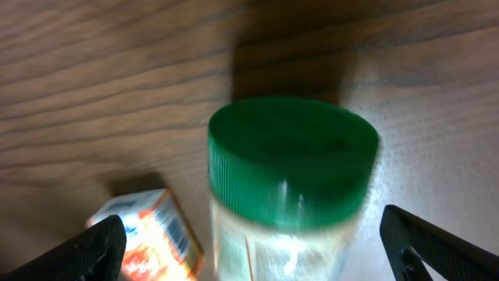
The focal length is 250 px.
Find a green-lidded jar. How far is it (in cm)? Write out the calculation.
Location: (293, 147)
Edges: (211, 188), (366, 188)
Apparent size = 366 − 211 = 155 px
Real size ≈ 5.7 cm
Distance from the camera = focal length × real size ÷ apparent size = 250 × 5.7 ÷ 155 = 9.2 cm
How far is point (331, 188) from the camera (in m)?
0.082
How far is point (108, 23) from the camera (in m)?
0.129
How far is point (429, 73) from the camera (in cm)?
11.4
